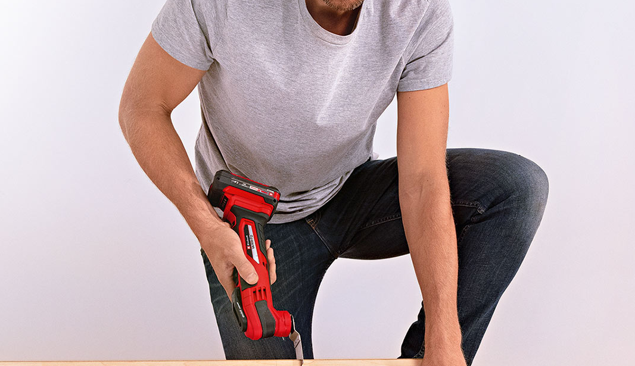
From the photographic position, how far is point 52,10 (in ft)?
6.28

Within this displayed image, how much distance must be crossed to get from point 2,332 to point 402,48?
4.62 feet

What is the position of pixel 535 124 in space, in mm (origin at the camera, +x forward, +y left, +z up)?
(1957, -595, 162)

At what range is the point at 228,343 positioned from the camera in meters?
1.52

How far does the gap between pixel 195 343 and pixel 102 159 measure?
576mm

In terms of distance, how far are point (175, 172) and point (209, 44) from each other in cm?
26

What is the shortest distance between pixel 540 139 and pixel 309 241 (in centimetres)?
77

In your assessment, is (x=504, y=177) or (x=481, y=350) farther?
(x=481, y=350)

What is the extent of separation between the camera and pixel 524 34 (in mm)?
1911

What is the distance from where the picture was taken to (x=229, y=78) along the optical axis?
1424 mm

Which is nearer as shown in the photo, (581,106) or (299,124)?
(299,124)

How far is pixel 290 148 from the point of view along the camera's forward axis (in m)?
1.48

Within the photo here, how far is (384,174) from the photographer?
1.56 meters

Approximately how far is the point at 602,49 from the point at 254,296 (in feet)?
4.10

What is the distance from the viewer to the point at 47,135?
1979 millimetres

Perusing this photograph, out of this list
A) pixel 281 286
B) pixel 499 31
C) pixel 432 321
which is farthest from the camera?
pixel 499 31

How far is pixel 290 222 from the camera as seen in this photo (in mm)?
1600

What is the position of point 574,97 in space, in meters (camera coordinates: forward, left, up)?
(1.93, -0.69, 0.23)

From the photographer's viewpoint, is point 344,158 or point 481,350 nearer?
point 344,158

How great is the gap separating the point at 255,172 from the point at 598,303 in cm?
108

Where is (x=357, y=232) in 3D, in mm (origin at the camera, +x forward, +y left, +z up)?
(1593, -88, -108)

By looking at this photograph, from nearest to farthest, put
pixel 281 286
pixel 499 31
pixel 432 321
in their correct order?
pixel 432 321
pixel 281 286
pixel 499 31

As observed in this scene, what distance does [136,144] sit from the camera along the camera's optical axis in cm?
141
